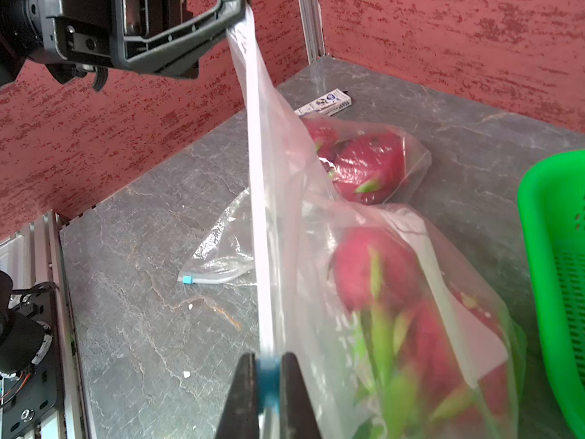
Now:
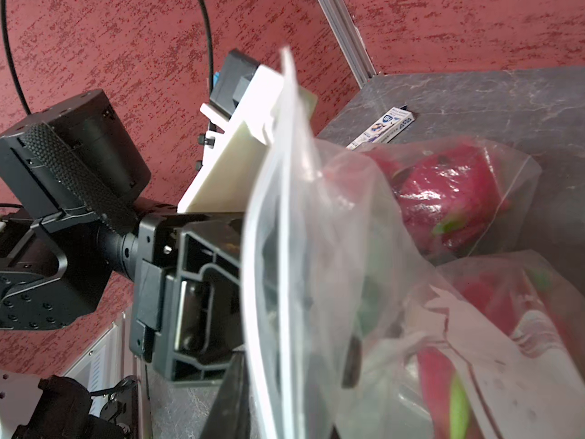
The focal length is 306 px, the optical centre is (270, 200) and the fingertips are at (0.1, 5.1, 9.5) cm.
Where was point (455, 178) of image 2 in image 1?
[381, 154]
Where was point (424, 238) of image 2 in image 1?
[350, 192]
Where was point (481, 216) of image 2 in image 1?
[390, 185]
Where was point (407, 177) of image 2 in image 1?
[347, 146]
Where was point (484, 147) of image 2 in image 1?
[404, 137]
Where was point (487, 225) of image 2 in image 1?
[391, 192]
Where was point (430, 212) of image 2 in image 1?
[358, 175]
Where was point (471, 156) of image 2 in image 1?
[394, 141]
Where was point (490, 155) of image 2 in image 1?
[405, 144]
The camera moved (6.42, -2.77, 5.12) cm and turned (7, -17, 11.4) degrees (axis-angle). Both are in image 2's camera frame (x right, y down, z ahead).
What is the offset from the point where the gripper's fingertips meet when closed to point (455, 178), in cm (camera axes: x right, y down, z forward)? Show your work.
In image 1: (381, 154)
Lens distortion: small
Corrected for the turn = (381, 154) rotated by (-7, 17, -11.4) degrees = (486, 153)
Shift in x = 486 − 455 = 31 px
Pixels from centre = 486 − 270 = 216 px
Depth = (focal length × move right − pixels from centre × move ahead) ÷ shift = (306 × 6.42 − 216 × 5.12) ÷ 31 = (1964.52 − 1105.92) ÷ 31 = 858.6 ÷ 31 = 27.7 cm
Right of the camera = (x − centre x) × depth ÷ focal length = (455 − 270) × 27.7 ÷ 306 = 16.7 cm
Down from the camera = (y − centre y) × depth ÷ focal length = (178 − 200) × 27.7 ÷ 306 = -2.0 cm
From the fingertips = (right, down, depth) − fingertips = (16.7, -2.0, 27.7) − (0.1, 5.1, 9.5) = (16.6, -7.1, 18.2) cm
Between the fingers? no
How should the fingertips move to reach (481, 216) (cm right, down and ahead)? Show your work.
In image 1: (390, 185)
Lens distortion: small, but non-square pixels can throw off triangulation
Depth by eye ≈ 27.1 cm
Right of the camera = (x − centre x) × depth ÷ focal length = (481 − 270) × 27.1 ÷ 306 = 18.7 cm
Down from the camera = (y − centre y) × depth ÷ focal length = (216 − 200) × 27.1 ÷ 306 = 1.4 cm
From the fingertips = (right, down, depth) − fingertips = (18.7, 1.4, 27.1) − (0.1, 5.1, 9.5) = (18.6, -3.7, 17.6) cm
Between the fingers? no
